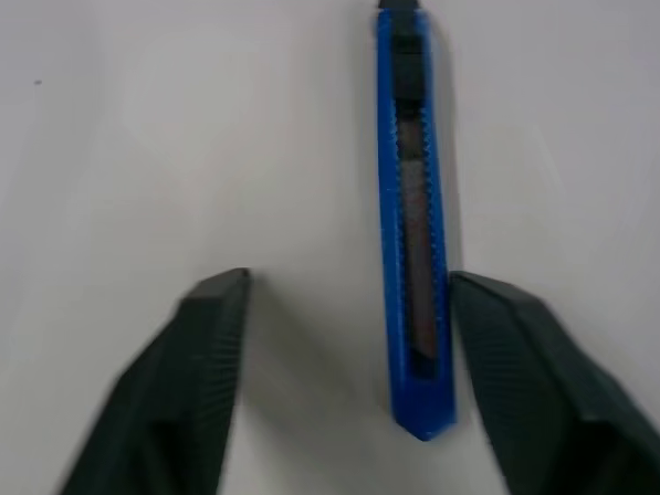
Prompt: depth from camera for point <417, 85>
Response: About 3.9 in.

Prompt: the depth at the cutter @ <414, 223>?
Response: About 3.9 in.

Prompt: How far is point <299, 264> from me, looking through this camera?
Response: About 4.0 in.

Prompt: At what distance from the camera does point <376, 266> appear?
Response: About 4.0 in.

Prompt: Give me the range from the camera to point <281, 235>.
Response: About 4.0 in.

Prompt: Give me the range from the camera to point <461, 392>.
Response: About 3.9 in.

